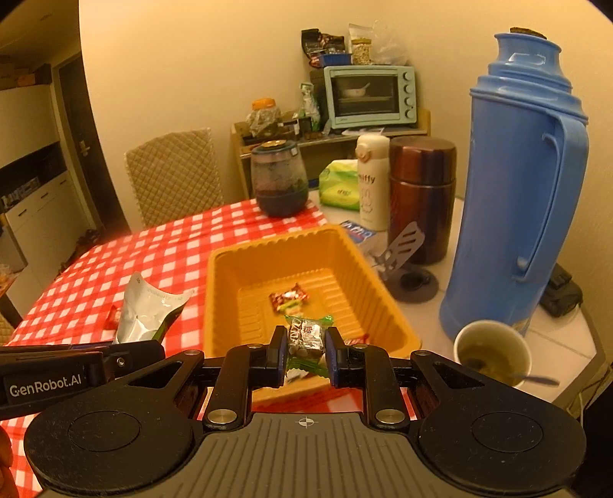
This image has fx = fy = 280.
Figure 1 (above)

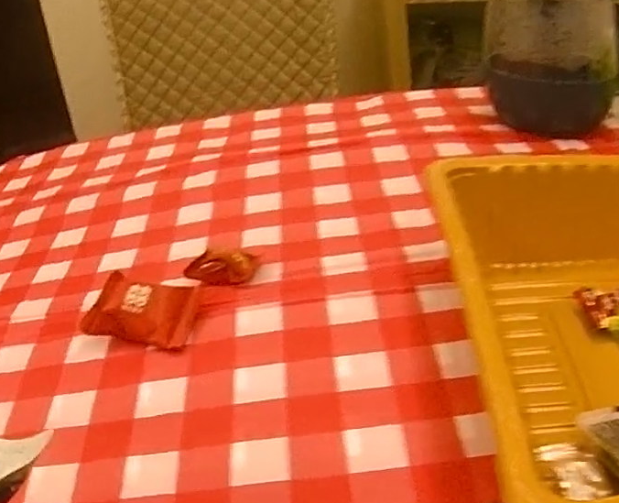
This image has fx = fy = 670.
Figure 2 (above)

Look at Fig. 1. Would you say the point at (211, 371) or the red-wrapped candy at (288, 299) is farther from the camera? The red-wrapped candy at (288, 299)
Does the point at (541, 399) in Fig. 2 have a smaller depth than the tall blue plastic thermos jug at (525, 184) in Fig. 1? No
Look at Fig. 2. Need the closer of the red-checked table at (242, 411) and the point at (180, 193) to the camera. The red-checked table at (242, 411)
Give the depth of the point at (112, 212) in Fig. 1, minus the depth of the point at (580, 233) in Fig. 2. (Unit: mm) 2361 millimetres
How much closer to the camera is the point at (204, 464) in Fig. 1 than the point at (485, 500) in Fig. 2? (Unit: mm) 233 millimetres
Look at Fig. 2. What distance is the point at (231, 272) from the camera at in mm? About 442 millimetres
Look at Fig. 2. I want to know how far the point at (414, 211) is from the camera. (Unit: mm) About 506 millimetres
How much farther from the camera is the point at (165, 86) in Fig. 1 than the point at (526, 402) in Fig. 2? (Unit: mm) 790 millimetres
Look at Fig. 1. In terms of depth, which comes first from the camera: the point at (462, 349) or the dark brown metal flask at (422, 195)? The point at (462, 349)
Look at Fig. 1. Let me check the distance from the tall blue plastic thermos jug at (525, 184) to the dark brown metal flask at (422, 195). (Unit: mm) About 214 millimetres
